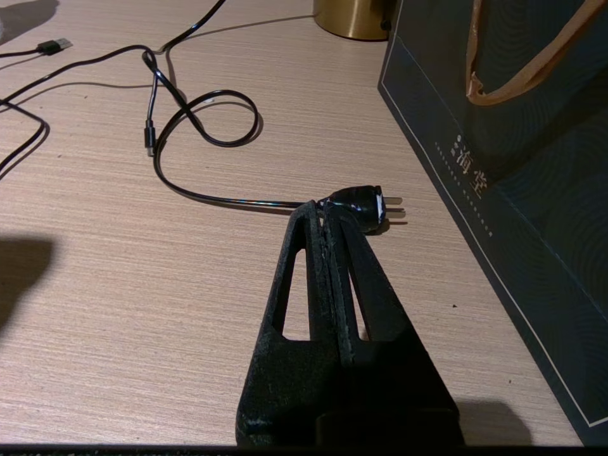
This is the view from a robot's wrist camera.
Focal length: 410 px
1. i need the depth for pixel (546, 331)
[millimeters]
It's about 222 millimeters away.
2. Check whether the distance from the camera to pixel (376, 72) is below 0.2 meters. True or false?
False.
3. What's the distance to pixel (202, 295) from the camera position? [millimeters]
Approximately 246 millimeters.
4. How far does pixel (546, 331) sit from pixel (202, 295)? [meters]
I get 0.194 meters.
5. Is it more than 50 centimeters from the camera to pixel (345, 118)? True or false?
False.
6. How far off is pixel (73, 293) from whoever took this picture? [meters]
Maybe 0.241 meters.
